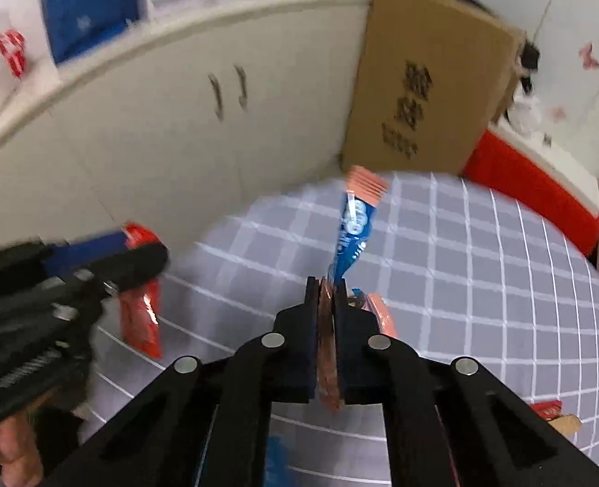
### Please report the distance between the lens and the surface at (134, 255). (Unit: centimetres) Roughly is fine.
12 cm

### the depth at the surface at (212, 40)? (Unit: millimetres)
451 mm

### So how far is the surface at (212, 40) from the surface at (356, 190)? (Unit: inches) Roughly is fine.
22 in

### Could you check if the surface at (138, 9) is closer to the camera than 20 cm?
no

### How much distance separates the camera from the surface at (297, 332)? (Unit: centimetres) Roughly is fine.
9 cm

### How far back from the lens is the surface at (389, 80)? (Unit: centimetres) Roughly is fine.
76 cm

